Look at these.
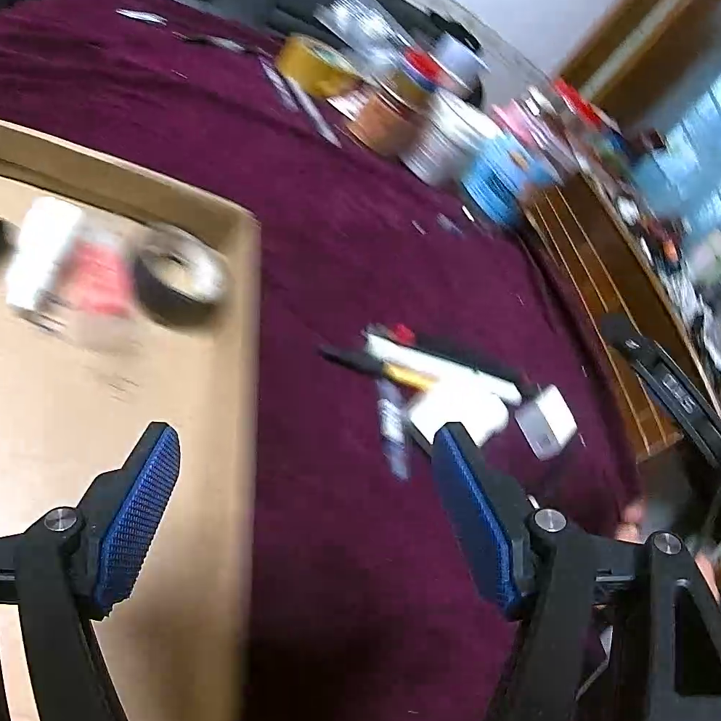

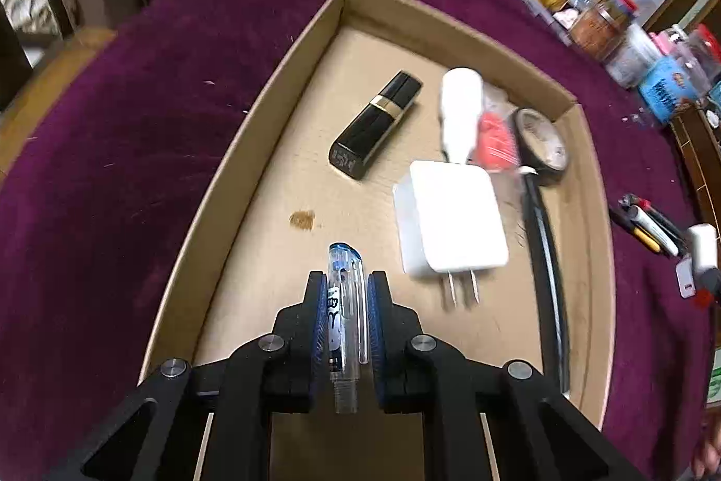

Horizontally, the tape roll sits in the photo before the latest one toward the left.
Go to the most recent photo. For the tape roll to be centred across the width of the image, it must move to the left.
